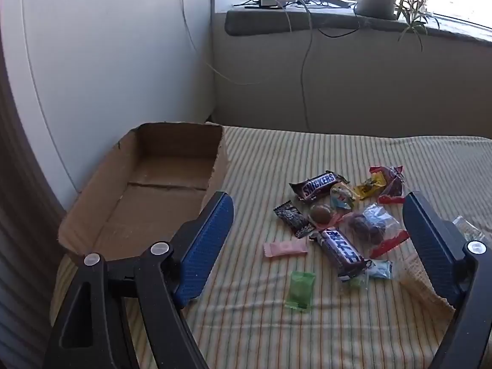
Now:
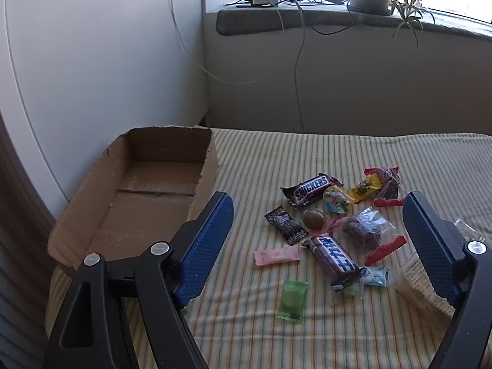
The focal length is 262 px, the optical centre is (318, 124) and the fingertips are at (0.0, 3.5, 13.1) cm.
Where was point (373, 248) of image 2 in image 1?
[378, 242]
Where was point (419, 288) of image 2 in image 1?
[422, 280]
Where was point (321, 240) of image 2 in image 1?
[328, 233]
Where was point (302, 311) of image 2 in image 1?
[309, 301]
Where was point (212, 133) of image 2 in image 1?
[223, 129]
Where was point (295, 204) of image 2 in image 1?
[303, 199]
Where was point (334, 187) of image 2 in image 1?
[340, 183]
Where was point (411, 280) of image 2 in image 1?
[414, 272]
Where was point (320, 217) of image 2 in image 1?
[327, 212]
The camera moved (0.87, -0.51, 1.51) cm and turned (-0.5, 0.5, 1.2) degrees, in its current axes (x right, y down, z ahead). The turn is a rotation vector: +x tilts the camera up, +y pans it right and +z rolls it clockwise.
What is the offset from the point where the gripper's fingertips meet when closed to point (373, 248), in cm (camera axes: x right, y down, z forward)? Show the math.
Same point in image 1: (378, 242)
Lens distortion: too large to triangulate
Estimated depth: about 26.0 cm
Right of the camera: about 6.1 cm
Down from the camera: about 13.6 cm
Offset = (right, down, depth) - fingertips = (6.1, 13.6, 26.0) - (0.0, 3.5, 13.1) = (6.1, 10.1, 12.9) cm
Is that point where the fingertips would close? no
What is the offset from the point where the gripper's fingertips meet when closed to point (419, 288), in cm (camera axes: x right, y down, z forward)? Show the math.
Same point in image 1: (422, 280)
Lens distortion: too large to triangulate
Estimated depth: about 19.4 cm
Right of the camera: about 9.4 cm
Down from the camera: about 15.2 cm
Offset = (right, down, depth) - fingertips = (9.4, 15.2, 19.4) - (0.0, 3.5, 13.1) = (9.4, 11.7, 6.3) cm
Is that point where the fingertips would close? no
